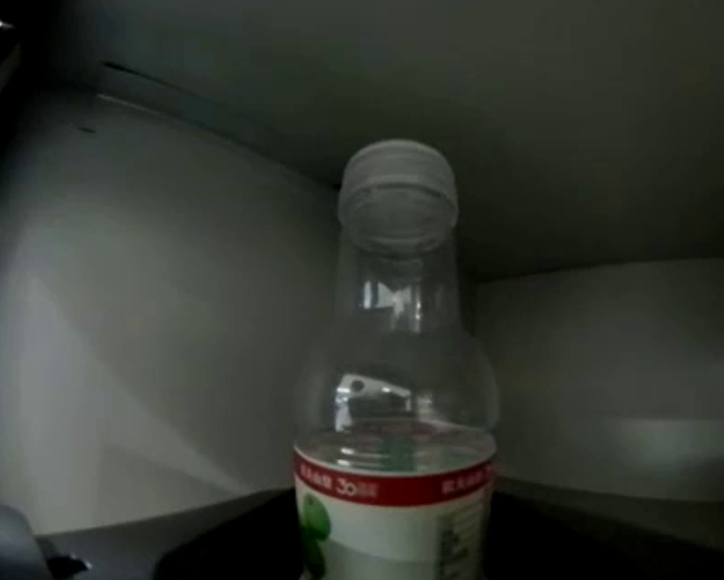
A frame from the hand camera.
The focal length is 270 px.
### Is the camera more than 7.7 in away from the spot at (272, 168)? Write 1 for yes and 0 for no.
0

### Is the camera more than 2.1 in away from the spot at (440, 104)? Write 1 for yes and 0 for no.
1

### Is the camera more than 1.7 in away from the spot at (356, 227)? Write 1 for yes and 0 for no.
1

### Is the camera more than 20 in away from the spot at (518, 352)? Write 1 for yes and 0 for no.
0

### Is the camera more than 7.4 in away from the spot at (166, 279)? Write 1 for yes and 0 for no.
0

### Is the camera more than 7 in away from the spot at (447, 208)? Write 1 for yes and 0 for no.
0

